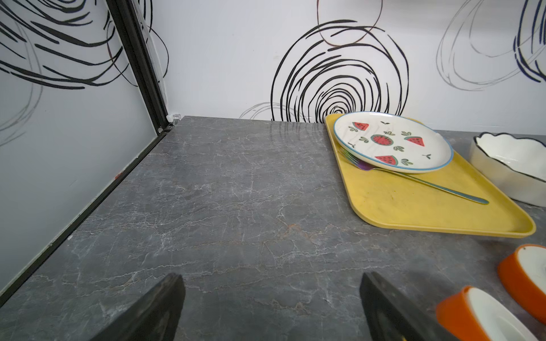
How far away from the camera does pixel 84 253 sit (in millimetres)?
209

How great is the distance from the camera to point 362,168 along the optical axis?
32.2 centimetres

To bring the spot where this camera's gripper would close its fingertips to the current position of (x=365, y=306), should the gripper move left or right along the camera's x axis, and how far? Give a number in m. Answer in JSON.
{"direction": "right", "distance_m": 0.045}

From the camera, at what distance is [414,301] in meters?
0.181

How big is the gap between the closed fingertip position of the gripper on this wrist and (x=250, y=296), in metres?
0.107

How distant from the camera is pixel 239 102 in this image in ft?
1.529

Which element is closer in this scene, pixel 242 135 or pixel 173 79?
pixel 242 135

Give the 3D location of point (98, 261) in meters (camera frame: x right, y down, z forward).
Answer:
(-0.183, 0.089, 0.203)

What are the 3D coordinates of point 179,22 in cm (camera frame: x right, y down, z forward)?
(-18.9, -28.9, 39.1)

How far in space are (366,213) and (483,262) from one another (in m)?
0.124

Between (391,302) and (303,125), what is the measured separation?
40.1 centimetres

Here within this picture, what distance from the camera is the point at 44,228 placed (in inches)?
10.30

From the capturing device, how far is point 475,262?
0.691 feet

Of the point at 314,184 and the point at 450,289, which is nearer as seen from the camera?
the point at 450,289

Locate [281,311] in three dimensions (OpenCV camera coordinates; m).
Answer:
(0.010, 0.118, 0.173)

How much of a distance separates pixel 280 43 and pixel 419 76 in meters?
0.309

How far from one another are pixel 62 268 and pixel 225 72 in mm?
404

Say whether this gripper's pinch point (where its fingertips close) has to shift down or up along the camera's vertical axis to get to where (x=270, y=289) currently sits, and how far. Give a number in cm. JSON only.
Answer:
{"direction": "down", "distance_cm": 5.6}

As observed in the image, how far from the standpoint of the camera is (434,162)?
32.2 centimetres

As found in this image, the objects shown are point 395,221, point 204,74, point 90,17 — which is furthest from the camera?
point 204,74

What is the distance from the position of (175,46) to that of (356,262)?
1.653ft

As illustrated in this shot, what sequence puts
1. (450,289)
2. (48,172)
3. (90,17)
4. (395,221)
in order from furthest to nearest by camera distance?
1. (90,17)
2. (48,172)
3. (395,221)
4. (450,289)

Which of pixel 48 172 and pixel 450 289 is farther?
pixel 48 172

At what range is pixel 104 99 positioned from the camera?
1.131 ft

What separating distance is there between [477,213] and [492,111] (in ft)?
1.143

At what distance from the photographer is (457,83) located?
416 millimetres

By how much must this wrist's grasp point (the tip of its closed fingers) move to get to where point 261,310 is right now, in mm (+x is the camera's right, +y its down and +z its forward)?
(-9, 67, 78)
